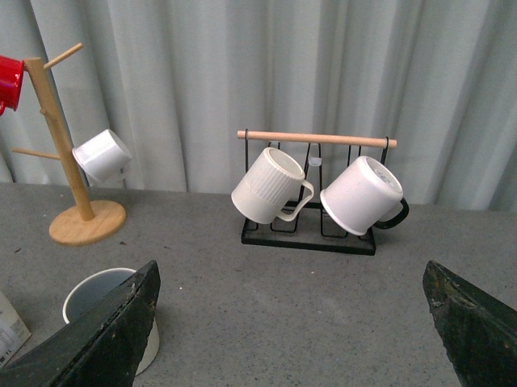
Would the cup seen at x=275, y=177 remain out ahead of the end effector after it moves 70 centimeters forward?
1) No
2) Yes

1)

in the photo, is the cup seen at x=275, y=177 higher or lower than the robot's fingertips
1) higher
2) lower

1)

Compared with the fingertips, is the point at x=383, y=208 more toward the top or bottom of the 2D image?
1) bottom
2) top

2)

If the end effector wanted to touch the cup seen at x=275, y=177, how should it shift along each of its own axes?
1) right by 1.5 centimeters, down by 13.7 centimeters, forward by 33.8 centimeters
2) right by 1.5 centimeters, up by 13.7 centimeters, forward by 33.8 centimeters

1)

